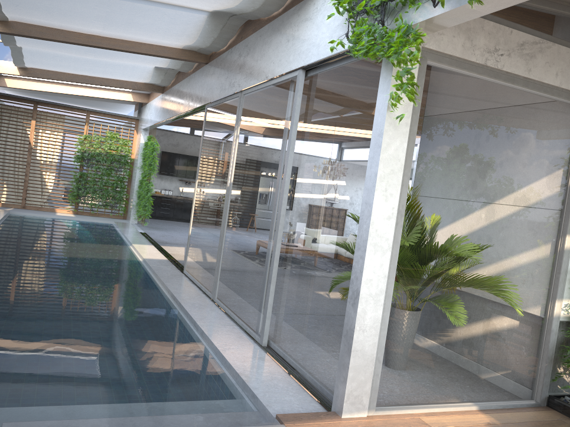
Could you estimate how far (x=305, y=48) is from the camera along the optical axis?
4950 millimetres

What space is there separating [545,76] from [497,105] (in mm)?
494

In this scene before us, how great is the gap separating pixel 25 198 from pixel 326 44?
1302 cm

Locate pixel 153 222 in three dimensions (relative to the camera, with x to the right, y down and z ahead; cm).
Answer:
(-412, 27, 1651)

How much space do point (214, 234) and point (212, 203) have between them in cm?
49

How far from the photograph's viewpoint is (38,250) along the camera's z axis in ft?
29.7

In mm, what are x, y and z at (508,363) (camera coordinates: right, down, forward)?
(1844, 1237, 4322)

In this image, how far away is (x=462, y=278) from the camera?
4.05 m

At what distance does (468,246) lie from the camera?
4.04 meters

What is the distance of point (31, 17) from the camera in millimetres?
7038

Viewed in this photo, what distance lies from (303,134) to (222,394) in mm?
2460

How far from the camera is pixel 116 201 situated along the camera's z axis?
1575 cm

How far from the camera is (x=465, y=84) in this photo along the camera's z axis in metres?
3.88

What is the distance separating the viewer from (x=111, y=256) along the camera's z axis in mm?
9432

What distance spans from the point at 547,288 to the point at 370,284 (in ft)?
5.90

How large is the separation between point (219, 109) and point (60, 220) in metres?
8.14

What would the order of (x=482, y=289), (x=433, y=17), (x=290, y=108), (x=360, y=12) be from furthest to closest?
(x=290, y=108) > (x=482, y=289) > (x=360, y=12) > (x=433, y=17)

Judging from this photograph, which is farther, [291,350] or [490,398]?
[291,350]

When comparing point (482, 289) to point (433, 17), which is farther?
point (482, 289)

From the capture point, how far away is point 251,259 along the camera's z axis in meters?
5.69

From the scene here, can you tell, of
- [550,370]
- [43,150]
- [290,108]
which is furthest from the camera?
[43,150]

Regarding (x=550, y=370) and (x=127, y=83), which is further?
(x=127, y=83)

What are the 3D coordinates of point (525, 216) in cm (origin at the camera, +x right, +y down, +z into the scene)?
(196, 2, 425)
